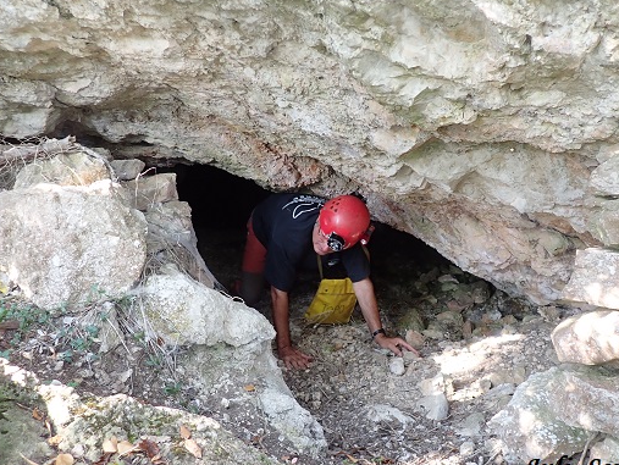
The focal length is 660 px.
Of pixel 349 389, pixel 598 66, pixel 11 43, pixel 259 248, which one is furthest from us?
pixel 259 248

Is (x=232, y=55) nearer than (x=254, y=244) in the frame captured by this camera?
Yes

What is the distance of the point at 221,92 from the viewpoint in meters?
3.68

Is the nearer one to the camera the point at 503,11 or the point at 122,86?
the point at 503,11

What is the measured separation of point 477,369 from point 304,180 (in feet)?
5.62

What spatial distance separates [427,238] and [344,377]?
1171 millimetres

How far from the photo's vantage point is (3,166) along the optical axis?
12.3 feet

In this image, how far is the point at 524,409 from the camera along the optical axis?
10.0ft

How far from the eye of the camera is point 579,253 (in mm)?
3044

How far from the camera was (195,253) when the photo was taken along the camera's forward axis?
392 centimetres

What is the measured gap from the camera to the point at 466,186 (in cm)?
373

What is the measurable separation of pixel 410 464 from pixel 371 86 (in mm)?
1825

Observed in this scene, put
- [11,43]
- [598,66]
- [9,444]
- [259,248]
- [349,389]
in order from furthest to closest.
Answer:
[259,248] > [349,389] > [11,43] > [598,66] > [9,444]

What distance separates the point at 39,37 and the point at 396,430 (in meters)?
2.72

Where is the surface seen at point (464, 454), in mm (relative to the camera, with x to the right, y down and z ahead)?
(765, 1096, 3231)

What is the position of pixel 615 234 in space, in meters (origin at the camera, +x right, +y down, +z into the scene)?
(1.36, 0.01, 2.93)

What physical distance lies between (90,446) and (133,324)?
921 millimetres

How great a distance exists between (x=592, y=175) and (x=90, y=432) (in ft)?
7.86

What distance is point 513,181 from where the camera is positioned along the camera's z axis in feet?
11.5

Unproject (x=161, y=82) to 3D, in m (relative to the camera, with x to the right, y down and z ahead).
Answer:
(-0.82, -0.83, 3.67)

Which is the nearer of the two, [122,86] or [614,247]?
[614,247]

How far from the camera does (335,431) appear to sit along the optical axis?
3501 millimetres

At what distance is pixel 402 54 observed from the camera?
283 centimetres
